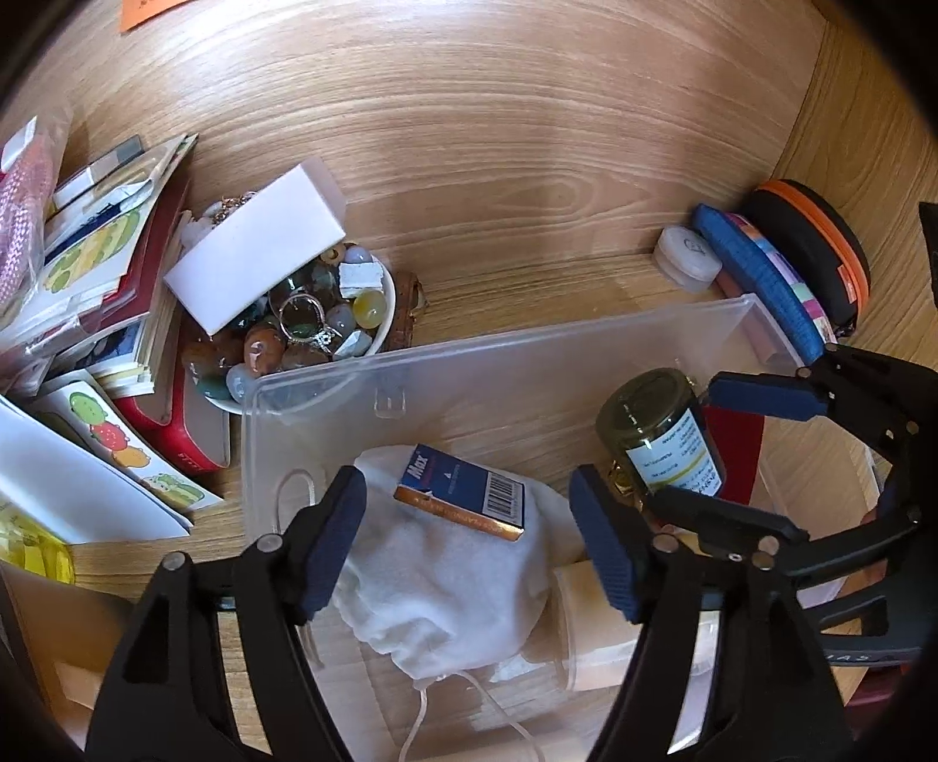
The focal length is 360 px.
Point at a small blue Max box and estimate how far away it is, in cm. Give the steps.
Position in the image: (462, 491)
Endpoints: (404, 470), (525, 517)
Apparent span = sqrt((525 - 404)^2 + (517 - 470)^2) = 130 px
Real span: about 4.6 cm
Depth = focal length * real span / apparent span = 360 * 4.6 / 130 = 12.7 cm
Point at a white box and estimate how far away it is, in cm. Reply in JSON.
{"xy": [258, 264], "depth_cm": 11.1}
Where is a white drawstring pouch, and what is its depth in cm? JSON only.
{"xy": [445, 592], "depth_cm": 9.7}
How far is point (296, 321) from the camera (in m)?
0.137
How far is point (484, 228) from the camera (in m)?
0.223
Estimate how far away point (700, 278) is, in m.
0.256
